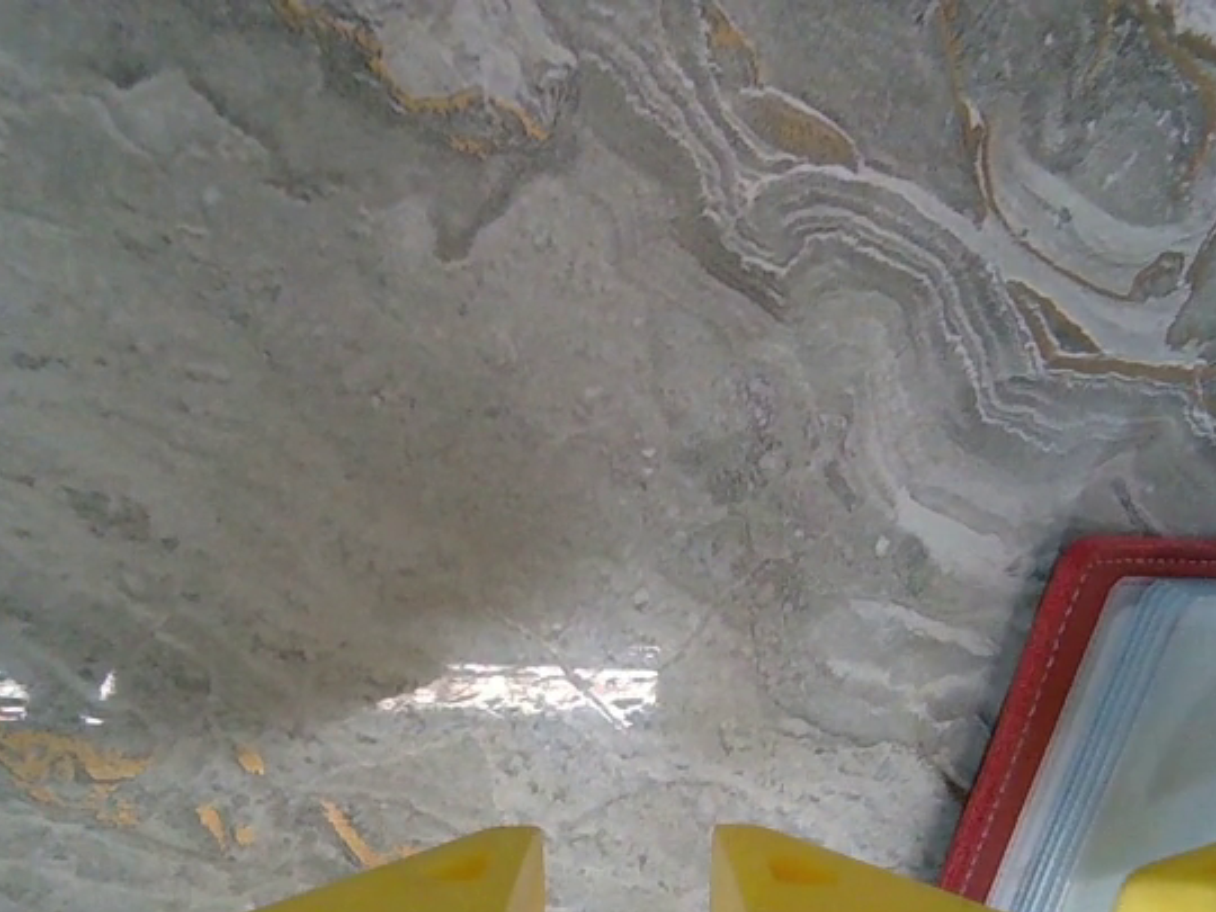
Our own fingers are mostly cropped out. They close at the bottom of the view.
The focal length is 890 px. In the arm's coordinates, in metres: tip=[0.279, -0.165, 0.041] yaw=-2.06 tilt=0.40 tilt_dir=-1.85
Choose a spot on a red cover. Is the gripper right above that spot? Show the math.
Red cover: pixel (1095, 561)
Where the gripper would land: (543, 734)
Error right in the picture ≈ 0.089 m
Error up in the picture ≈ 0.013 m
Picture right, in the arm's axes = (cos(yaw), sin(yaw)) = (cos(-2.06), sin(-2.06)) = (-0.470, -0.883)
Picture up, in the arm's axes = (-sin(yaw), cos(yaw)) = (0.883, -0.470)
Move = error right × picture right + error up × picture up = 0.089 × (-0.470, -0.883) + 0.013 × (0.883, -0.470) = (-0.030, -0.085) m
Goal = tip + move = (0.279, -0.165) + (-0.030, -0.085) = (0.249, -0.250) m
Length of the move = √((-0.030)² + (-0.085)²) = 0.090 m
Lined up (within 0.02 m)? 0.090 ≥ 0.02, so no
